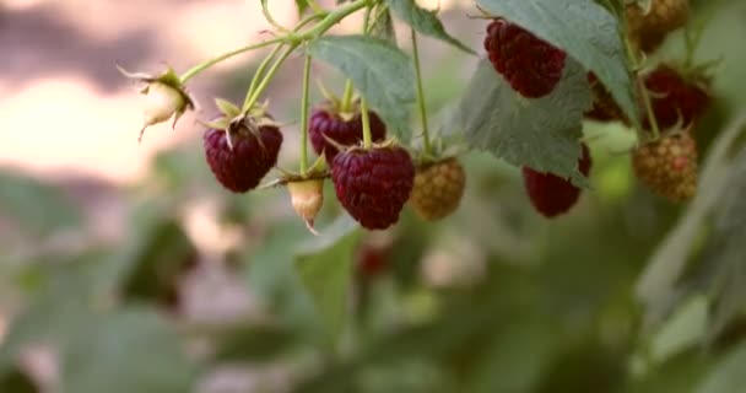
- point-to-point distance the green leaf located at (526, 120)–the raspberry located at (373, 183): 4.1 cm.
- distance camera to the raspberry located at (373, 183): 50.9 cm.
- distance camera to the thin stem located at (271, 42): 50.6 cm.
- range to the point at (647, 170): 55.2 cm.
